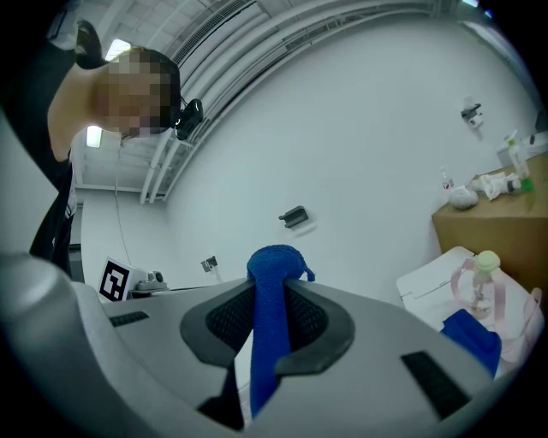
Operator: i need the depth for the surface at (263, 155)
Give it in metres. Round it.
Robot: The depth is 1.06 m.
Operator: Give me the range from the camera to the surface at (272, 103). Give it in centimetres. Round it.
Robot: The depth is 101 cm.
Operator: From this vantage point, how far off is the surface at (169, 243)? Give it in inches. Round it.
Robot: Estimated at 77 in.
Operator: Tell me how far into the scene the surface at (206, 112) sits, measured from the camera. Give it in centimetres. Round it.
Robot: About 120 cm.
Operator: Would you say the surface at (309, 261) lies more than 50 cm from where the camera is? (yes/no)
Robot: Yes.
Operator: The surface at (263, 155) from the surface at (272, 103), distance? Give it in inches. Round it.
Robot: Approximately 22 in.
